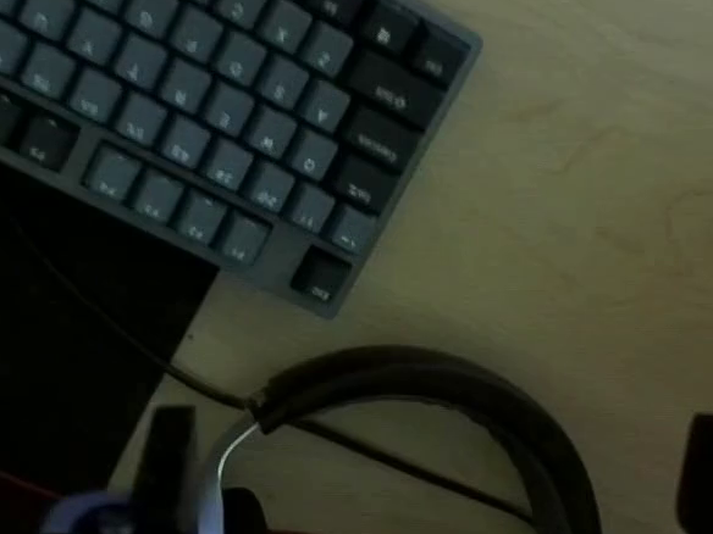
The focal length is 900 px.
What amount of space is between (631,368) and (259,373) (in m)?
0.184

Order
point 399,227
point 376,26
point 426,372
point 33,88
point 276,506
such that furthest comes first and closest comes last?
1. point 276,506
2. point 399,227
3. point 426,372
4. point 376,26
5. point 33,88

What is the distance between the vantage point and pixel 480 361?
0.437m

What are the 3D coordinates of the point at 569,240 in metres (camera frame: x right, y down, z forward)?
(0.098, -0.012, 0.429)

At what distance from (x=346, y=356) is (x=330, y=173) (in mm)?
91

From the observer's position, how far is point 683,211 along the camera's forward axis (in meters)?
0.436

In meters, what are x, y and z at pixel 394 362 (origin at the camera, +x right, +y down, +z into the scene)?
(0.016, 0.042, 0.388)

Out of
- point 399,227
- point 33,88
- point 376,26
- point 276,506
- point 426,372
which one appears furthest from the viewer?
point 276,506

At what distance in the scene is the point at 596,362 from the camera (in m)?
0.448

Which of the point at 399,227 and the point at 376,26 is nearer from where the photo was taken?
the point at 376,26

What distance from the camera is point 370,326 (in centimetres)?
42.3

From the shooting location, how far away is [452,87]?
0.380m

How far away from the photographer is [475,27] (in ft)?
1.302

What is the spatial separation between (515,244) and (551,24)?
96 mm

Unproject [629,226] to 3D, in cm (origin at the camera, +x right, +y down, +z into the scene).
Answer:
(12.6, -1.8, 43.3)

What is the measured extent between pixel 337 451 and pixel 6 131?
216 mm

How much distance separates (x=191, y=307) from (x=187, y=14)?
0.425ft

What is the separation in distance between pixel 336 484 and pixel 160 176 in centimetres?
18.3

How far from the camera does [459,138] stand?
0.407 metres

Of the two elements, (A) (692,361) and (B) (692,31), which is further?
(A) (692,361)

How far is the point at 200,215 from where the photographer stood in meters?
0.358

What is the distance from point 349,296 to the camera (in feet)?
1.367
